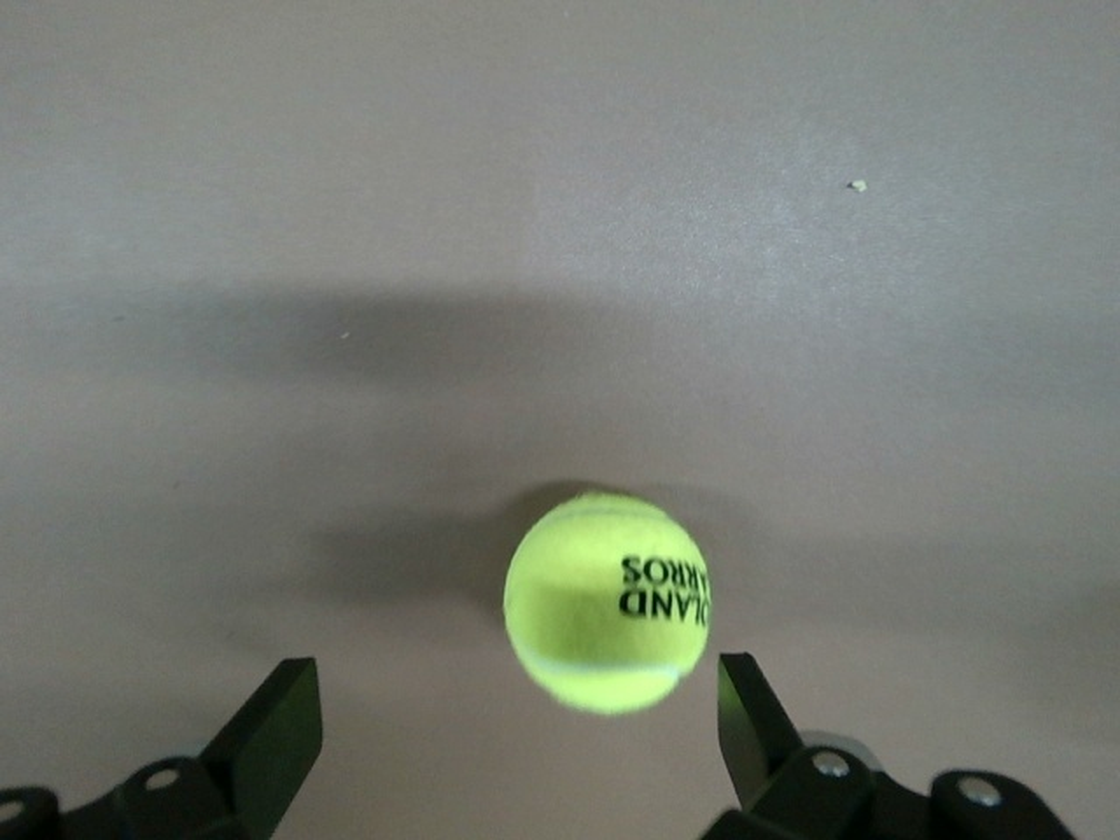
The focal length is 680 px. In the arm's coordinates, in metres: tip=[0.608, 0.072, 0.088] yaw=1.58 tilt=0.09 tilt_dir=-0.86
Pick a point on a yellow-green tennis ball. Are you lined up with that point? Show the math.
Yellow-green tennis ball: pixel (608, 599)
Where the gripper would land: (533, 609)
Error right in the image ≈ 0.021 m
Error up in the image ≈ 0.005 m
Image right, in the arm's axes = (cos(yaw), sin(yaw)) = (cos(1.58), sin(1.58)) = (-0.009, 1.000)
Image up, in the arm's axes = (-sin(yaw), cos(yaw)) = (-1.000, -0.009)
Move = error right × image right + error up × image up = 0.021 × (-0.009, 1.000) + 0.005 × (-1.000, -0.009) = (-0.005, 0.021) m
Target = tip + move = (0.608, 0.072) + (-0.005, 0.021) = (0.603, 0.093) m
Length of the move = √((-0.005)² + 0.021²) = 0.022 m
Lined up (within 0.02 m)? 0.022 ≥ 0.02, so no
